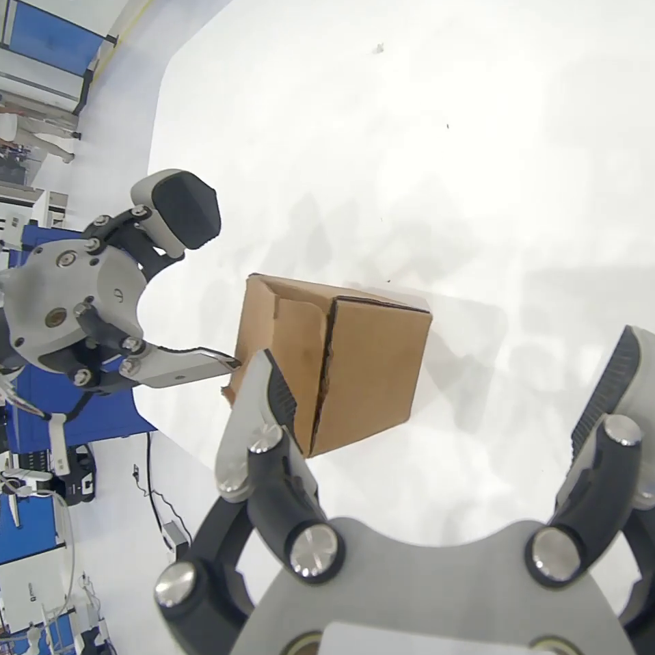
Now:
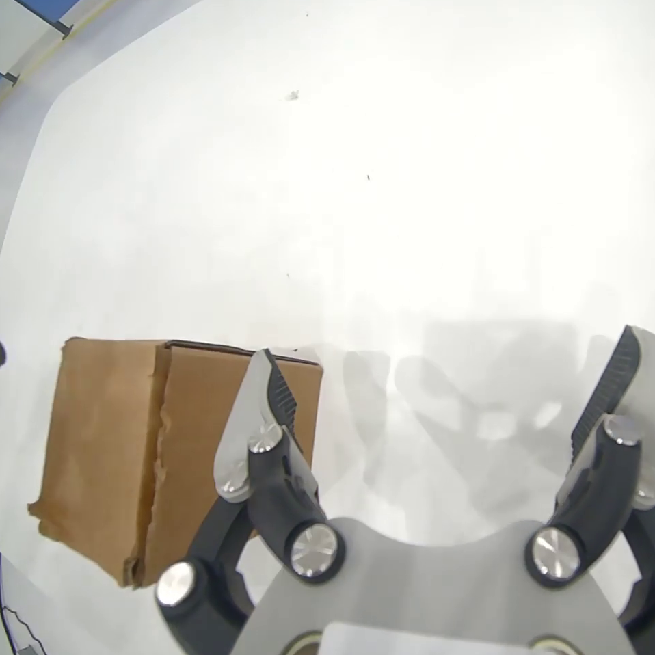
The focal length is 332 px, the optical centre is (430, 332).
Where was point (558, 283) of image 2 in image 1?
[616, 222]
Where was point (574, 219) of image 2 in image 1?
[638, 160]
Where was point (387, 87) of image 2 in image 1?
[466, 33]
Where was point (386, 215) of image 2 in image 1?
[463, 163]
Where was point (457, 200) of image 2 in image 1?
[529, 145]
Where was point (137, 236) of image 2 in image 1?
[256, 189]
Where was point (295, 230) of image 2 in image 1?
[385, 180]
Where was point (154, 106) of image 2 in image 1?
[257, 67]
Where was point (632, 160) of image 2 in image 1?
out of view
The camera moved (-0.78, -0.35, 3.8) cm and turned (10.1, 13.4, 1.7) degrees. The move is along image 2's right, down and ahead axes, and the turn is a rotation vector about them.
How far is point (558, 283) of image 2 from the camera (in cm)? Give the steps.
Match in image 1: (616, 222)
Lens distortion: small
Corrected for the turn = (616, 222) rotated by (-10.1, -13.4, -1.7) degrees = (517, 287)
Disparity in x = 517 - 558 = -41 px
Pixels from centre = 517 - 430 = 87 px
Depth = (focal length * move right - pixels from centre * move ahead) / disparity = (332 * (-0.78) - 87 * 3.8) / (-41) = (-258.96 - 330.6) / (-41) = -589.56 / (-41) = 14.4 cm
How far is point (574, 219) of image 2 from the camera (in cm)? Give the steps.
Match in image 1: (638, 160)
Lens distortion: small
Corrected for the turn = (638, 160) rotated by (-10.1, -13.4, -1.7) degrees = (529, 238)
Disparity in x = 529 - 574 = -45 px
Pixels from centre = 529 - 430 = 99 px
Depth = (focal length * move right - pixels from centre * move ahead) / disparity = (332 * (-0.78) - 99 * 3.8) / (-45) = (-258.96 - 376.2) / (-45) = -635.16 / (-45) = 14.1 cm
